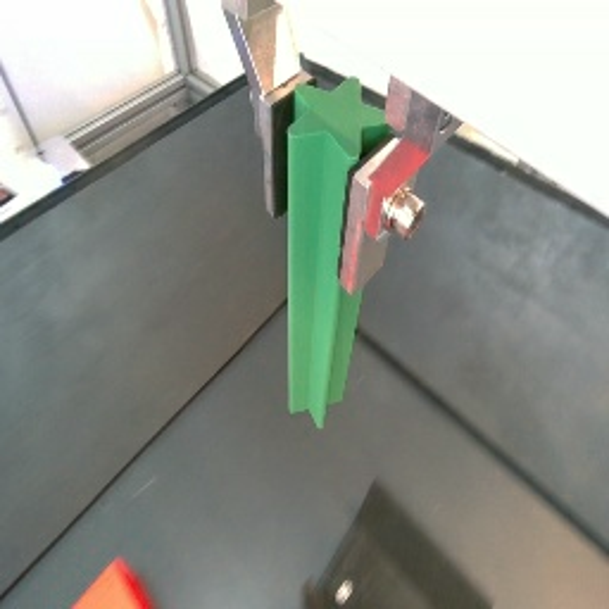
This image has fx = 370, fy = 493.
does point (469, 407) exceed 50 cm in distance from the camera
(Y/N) N.
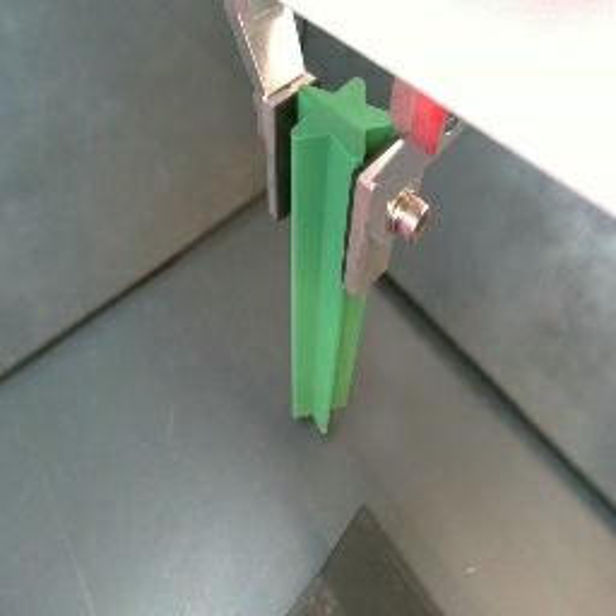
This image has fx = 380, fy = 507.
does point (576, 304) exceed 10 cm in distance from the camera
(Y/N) Y.
